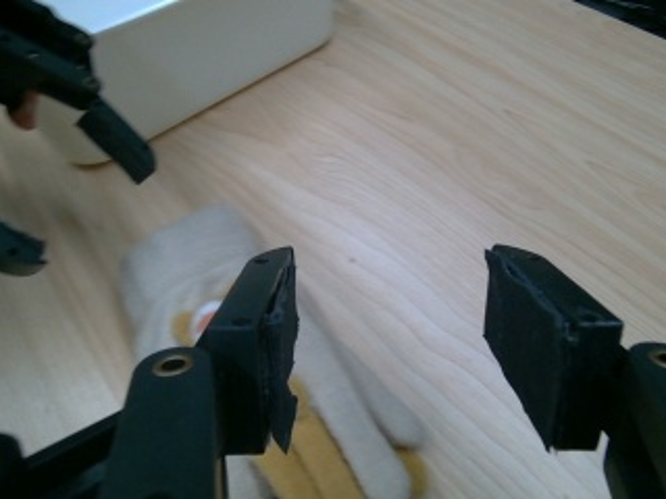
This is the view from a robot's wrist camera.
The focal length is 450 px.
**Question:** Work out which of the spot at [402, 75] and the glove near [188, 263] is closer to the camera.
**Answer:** The glove near [188, 263].

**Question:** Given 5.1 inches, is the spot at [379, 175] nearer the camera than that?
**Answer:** No.

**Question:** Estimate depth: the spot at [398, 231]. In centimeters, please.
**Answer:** 29.0 centimeters.

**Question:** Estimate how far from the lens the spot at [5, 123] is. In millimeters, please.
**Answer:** 369 millimeters.

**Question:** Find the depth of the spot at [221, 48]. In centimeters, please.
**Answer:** 34.0 centimeters.

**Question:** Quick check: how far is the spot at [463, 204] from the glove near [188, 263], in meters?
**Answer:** 0.178 meters.

